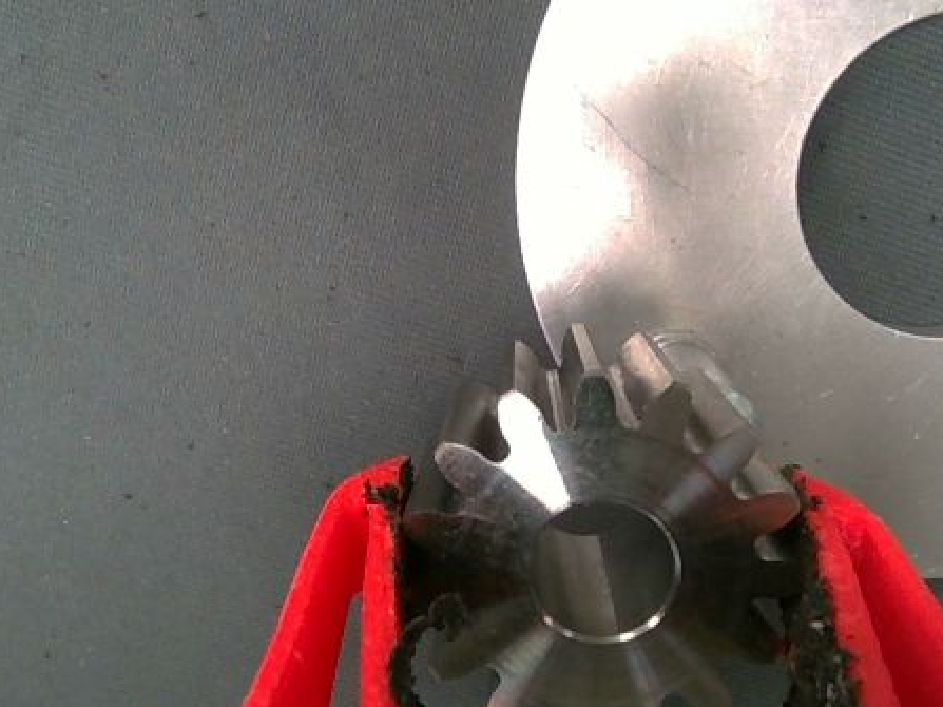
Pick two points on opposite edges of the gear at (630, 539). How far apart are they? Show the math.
Real span ≈ 3.8 cm
Edge pixels: (407, 533), (774, 543)
Span in pixels = sqrt((774 - 407)^2 + (543 - 533)^2) = 367 px
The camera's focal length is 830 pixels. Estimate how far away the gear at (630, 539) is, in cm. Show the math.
Distance = focal length * real span / span in pixels = 830 * 3.8 / 367 = 8.6 cm
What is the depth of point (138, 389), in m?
0.145
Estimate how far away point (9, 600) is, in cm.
15.3
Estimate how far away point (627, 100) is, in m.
0.132
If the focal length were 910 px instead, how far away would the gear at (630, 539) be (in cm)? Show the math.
Distance = focal length * real span / span in pixels = 910 * 3.8 / 367 = 9.4 cm
